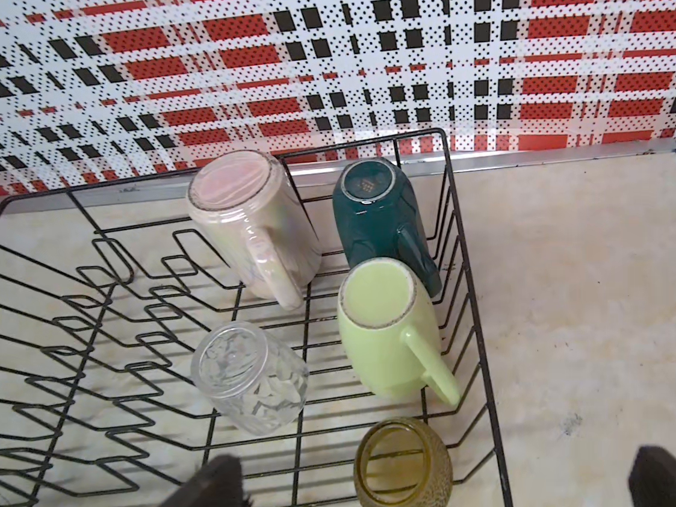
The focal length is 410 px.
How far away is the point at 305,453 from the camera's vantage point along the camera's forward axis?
1.242ft

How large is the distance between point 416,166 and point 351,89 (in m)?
0.12

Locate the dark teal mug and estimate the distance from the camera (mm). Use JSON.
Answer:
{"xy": [377, 221], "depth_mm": 341}

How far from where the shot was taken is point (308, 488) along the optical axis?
362mm

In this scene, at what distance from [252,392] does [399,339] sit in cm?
12.0

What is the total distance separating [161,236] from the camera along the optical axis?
1.921ft

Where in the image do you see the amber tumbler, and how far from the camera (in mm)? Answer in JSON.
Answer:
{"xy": [401, 477], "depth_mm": 268}

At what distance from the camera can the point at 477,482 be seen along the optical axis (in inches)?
12.54

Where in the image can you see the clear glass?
(251, 378)

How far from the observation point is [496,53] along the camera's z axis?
454mm

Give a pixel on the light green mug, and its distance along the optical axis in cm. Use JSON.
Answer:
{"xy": [386, 339], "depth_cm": 28.5}

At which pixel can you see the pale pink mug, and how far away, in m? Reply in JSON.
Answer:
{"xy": [254, 227], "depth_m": 0.368}

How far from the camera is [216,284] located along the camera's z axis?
0.52m

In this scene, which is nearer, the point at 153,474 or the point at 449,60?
the point at 153,474

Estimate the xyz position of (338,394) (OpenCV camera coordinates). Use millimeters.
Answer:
(4, 126, 398)

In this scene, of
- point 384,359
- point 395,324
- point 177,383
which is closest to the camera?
point 395,324

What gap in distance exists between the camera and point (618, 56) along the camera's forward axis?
0.41 metres

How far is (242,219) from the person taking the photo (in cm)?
36.6

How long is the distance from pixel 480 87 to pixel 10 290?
620 millimetres

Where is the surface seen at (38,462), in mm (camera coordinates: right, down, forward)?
(-266, 181, 453)

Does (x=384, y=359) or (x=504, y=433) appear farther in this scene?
(x=504, y=433)

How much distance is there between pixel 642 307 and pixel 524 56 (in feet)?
0.99
